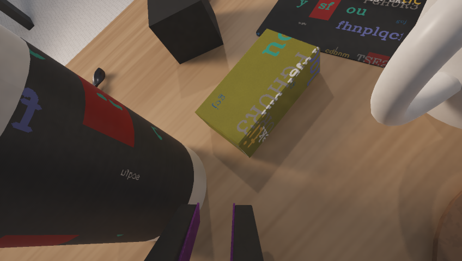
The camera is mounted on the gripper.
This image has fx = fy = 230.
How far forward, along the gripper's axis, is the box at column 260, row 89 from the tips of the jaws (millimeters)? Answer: 30
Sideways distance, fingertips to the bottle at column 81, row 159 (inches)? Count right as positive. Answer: -1.3
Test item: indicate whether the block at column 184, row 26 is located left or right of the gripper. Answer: left
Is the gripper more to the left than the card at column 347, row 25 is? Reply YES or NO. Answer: YES
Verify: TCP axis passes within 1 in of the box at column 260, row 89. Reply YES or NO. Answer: NO
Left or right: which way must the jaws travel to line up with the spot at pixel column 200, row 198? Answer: left
